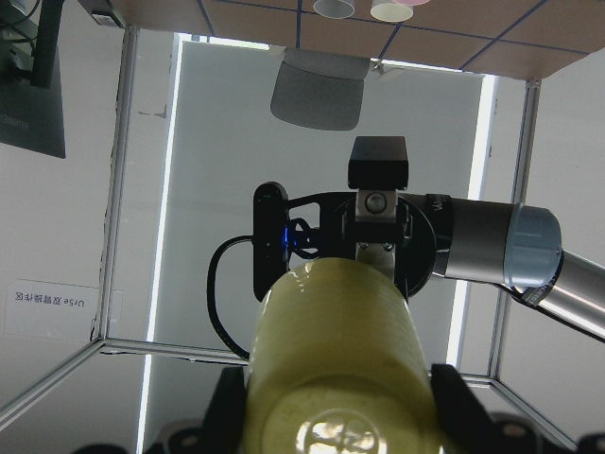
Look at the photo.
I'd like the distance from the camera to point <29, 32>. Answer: Roughly 101 centimetres
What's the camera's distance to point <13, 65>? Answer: Roughly 98 centimetres
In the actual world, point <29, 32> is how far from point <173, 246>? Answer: Roughly 153 centimetres
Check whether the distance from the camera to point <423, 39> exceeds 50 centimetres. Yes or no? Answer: Yes
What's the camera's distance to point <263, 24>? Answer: Roughly 112 centimetres
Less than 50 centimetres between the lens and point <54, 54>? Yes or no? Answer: No
